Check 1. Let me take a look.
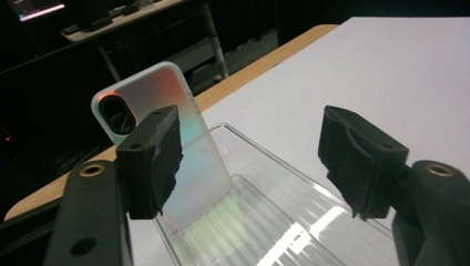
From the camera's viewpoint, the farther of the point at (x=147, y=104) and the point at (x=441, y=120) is the point at (x=441, y=120).
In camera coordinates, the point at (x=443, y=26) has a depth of 44 centimeters.
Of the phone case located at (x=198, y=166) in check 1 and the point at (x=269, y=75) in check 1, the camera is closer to the phone case located at (x=198, y=166) in check 1.
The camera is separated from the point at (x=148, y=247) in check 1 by 23 centimeters.
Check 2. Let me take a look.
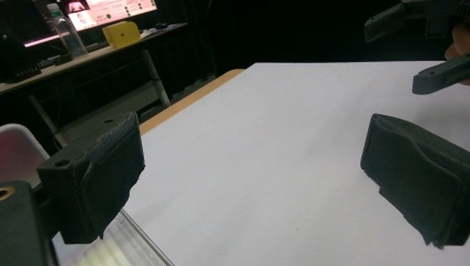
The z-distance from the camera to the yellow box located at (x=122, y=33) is 121 centimeters.
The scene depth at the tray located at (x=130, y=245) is 25 centimeters.
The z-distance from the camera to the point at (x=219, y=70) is 159 centimeters.
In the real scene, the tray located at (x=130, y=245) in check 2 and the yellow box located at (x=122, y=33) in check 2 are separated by 122 centimeters, point to point.
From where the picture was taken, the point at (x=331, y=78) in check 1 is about 40 centimeters away.
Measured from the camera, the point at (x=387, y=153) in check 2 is 8 centimeters away.
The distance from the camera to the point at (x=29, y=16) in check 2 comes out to 125 centimeters.
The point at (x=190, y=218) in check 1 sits 24 centimeters from the camera.
